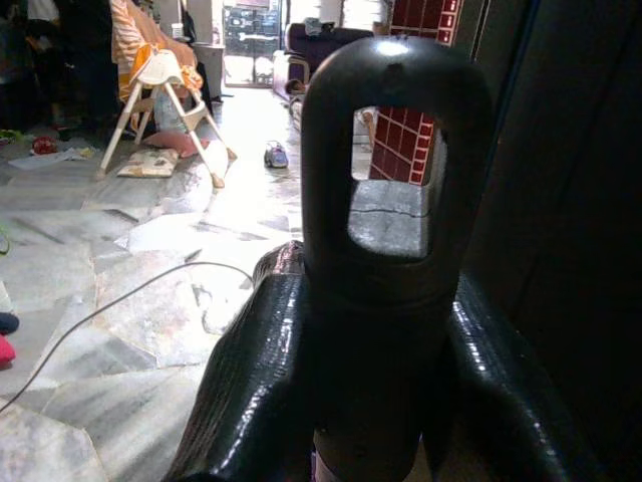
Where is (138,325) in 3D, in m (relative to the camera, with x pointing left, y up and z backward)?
(0.543, -0.262, -1.230)

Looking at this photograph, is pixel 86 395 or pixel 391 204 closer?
pixel 391 204

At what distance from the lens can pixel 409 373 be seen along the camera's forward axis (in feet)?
0.210

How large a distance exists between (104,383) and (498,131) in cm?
106.7

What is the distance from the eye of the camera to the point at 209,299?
1.362 m

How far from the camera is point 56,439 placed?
0.909 metres

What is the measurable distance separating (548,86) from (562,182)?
155 mm

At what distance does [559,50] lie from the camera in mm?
569

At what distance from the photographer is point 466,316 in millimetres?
63

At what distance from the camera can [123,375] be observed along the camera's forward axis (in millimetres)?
1070

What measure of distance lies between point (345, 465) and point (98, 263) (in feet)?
5.332

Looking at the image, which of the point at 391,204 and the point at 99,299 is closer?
the point at 391,204

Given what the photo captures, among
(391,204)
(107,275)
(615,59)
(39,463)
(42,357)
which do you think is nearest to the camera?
(391,204)

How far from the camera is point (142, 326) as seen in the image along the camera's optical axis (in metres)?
1.227

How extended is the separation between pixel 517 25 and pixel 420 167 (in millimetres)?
234

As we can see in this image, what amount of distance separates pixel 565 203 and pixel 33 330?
1371 mm

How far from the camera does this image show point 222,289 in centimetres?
141.0

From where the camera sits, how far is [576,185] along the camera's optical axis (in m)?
0.651

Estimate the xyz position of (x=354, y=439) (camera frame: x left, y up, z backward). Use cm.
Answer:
(-0.7, -3.8, -7.7)

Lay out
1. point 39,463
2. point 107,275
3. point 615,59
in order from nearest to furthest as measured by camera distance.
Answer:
1. point 615,59
2. point 39,463
3. point 107,275

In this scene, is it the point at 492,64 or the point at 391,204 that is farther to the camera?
the point at 492,64

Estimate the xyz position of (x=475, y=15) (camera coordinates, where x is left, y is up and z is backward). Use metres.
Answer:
(-0.215, 0.306, -0.557)

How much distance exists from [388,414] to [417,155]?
63.4cm
